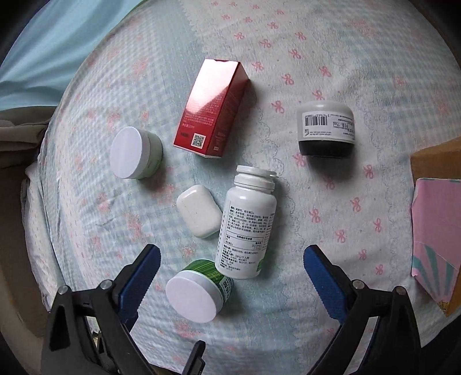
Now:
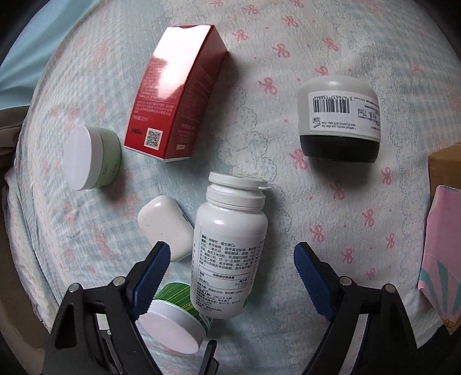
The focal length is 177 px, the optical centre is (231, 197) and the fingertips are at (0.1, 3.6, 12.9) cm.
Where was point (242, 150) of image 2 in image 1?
[259, 152]
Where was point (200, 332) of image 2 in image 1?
[220, 299]
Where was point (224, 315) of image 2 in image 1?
[241, 275]
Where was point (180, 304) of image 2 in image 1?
[205, 272]
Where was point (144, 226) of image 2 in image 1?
[181, 207]
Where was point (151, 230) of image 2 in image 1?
[188, 210]
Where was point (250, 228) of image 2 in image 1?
[264, 202]
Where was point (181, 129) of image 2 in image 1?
[217, 135]
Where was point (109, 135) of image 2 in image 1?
[153, 137]
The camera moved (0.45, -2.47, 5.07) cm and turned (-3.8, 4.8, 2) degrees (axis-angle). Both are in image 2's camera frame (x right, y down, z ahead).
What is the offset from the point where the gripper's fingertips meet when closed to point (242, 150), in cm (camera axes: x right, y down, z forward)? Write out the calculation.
In image 1: (259, 152)
Lens distortion: small
With the camera's turn undone = (259, 152) rotated by (3.8, -4.8, -2) degrees = (243, 139)
Parallax in y = 139 - 150 = -11 px
Pixels from centre = 139 - 197 = -58 px
Depth = (focal length · move down - pixels from centre · move ahead) / parallax = (177 · (-2.47) - (-58) · 5.07) / (-11) = (-437.19 - (-294.06)) / (-11) = -143.13 / (-11) = 13.0 cm
Right of the camera = (x - centre x) · depth / focal length = (242 - 231) · 13.0 / 177 = 0.8 cm
Down from the camera = (y - centre y) · depth / focal length = (150 - 197) · 13.0 / 177 = -3.5 cm
From the fingertips = (right, down, depth) - fingertips = (0.8, -3.5, 13.0) - (0.1, 3.6, 12.9) = (0.7, -7.1, 0.1) cm
Between the fingers? no
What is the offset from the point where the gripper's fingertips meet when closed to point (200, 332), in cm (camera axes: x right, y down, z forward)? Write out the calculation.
In image 1: (220, 299)
Lens distortion: too large to triangulate
Depth by eye ≈ 12.8 cm
Right of the camera ≈ -2.8 cm
Down from the camera ≈ 12.6 cm
From the fingertips = (right, down, depth) - fingertips = (-2.8, 12.6, 12.8) - (0.1, 3.6, 12.9) = (-2.9, 9.0, -0.1) cm
Between the fingers? no
